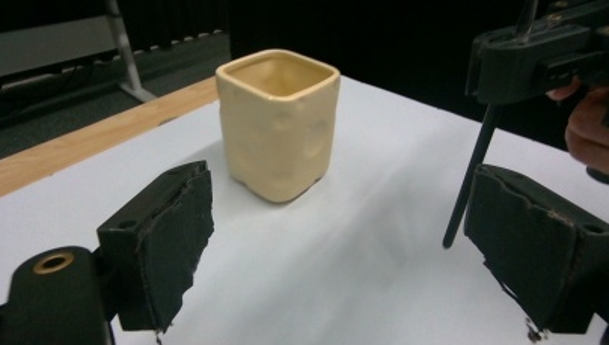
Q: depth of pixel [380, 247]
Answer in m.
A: Along the camera's viewing axis, pixel [380, 247] is 0.27 metres out.
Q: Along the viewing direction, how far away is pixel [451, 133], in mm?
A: The estimated depth of pixel [451, 133] from the camera is 418 millimetres.
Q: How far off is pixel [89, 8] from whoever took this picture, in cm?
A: The distance between the lens and pixel [89, 8] is 168 centimetres.
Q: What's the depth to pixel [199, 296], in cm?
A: The depth of pixel [199, 296] is 23 centimetres.
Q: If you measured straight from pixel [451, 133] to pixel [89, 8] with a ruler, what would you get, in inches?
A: A string stretched from pixel [451, 133] to pixel [89, 8] would measure 78 inches.
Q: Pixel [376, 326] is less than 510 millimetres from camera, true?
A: Yes
